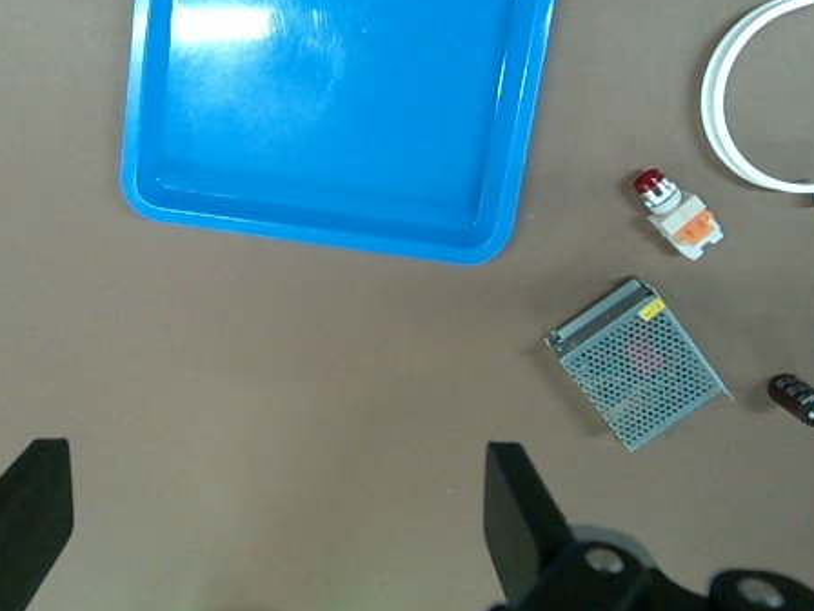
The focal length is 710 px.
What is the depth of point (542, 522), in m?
0.118
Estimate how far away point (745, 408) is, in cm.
64.3
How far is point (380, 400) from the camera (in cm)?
65.3
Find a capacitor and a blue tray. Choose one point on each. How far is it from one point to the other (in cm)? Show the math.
Capacitor: at (811, 406), depth ≈ 58.7 cm
Blue tray: at (338, 70), depth ≈ 59.8 cm
Difference in the image plane ≈ 48.8 cm
Depth difference = 59.8 − 58.7 = 1.1 cm
Total distance = √(difference in the image plane² + depth difference²) = √(48.8² + 1.1²) = 48.8 cm
